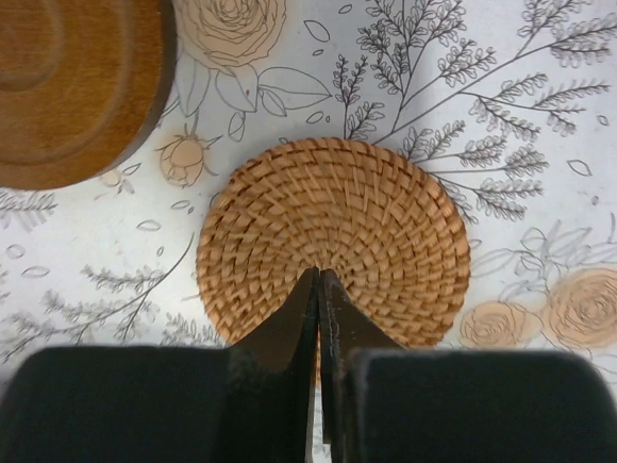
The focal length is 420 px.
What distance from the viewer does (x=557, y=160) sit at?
14.8cm

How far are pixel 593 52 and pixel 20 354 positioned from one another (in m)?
0.26

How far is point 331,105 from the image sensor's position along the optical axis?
0.481ft

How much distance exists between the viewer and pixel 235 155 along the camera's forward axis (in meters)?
0.15

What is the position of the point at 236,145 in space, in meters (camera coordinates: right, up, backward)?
(-0.026, 0.032, -0.154)

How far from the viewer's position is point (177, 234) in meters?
0.17

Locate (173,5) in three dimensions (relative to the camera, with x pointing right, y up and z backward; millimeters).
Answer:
(-45, 76, -139)

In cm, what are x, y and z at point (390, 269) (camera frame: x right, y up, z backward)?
(3.2, -1.5, -15.9)

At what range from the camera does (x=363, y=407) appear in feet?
0.10

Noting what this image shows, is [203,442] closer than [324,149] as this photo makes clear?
Yes

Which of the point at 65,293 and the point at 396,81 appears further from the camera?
the point at 65,293

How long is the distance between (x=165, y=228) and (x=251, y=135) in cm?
5.1

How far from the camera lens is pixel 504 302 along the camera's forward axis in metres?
0.17

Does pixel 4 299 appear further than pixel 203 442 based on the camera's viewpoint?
Yes

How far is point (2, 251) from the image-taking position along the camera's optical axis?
0.571ft

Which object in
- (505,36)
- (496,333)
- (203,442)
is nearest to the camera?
(203,442)

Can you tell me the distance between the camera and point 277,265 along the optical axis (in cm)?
16.1

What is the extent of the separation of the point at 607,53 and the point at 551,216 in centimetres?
5.8

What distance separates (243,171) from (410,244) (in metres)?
0.07

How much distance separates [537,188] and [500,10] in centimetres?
6.4

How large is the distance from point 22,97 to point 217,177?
70mm

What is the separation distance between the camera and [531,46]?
136 millimetres

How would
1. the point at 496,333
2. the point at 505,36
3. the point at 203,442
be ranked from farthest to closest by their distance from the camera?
the point at 496,333 > the point at 505,36 > the point at 203,442
